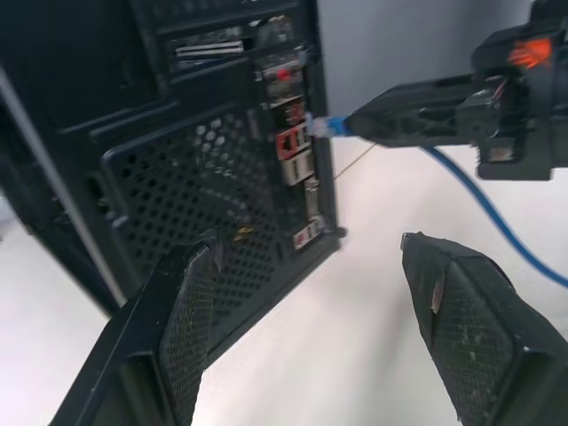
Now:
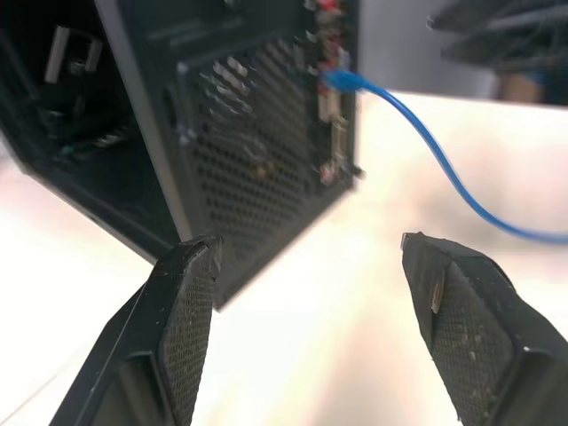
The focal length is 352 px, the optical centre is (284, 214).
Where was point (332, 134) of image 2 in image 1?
[307, 198]
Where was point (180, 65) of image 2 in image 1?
[106, 153]
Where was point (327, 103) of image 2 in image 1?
[296, 167]
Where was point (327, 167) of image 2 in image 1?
[305, 231]
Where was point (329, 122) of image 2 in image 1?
[301, 185]
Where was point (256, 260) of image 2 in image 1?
[220, 334]
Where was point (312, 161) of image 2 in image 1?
[283, 225]
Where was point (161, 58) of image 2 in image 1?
[80, 150]
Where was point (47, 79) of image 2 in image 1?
hidden
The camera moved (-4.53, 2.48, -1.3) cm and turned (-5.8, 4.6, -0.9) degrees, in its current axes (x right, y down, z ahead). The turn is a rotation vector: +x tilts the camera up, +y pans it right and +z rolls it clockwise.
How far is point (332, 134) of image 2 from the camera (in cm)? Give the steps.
In image 1: (307, 198)
Lens distortion: small
Corrected for the turn = (307, 198) rotated by (5.8, -4.6, 0.9) degrees = (279, 162)
Parallax in x = 279 − 332 = -53 px
Pixels from centre = 279 − 284 = -5 px
Depth = (focal length × move right − pixels from centre × move ahead) / parallax = (352 × (-4.53) − (-5) × (-1.3)) / (-53) = (-1594.56 − 6.5) / (-53) = -1601.06 / (-53) = 30.2 cm
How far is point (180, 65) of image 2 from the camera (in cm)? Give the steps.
In image 1: (106, 153)
Lens distortion: small
Corrected for the turn = (106, 153) rotated by (5.8, -4.6, 0.9) degrees = (65, 108)
Parallax in x = 65 − 180 = -115 px
Pixels from centre = 65 − 284 = -219 px
Depth = (focal length × move right − pixels from centre × move ahead) / parallax = (352 × (-4.53) − (-219) × (-1.3)) / (-115) = (-1594.56 − 284.7) / (-115) = -1879.26 / (-115) = 16.3 cm
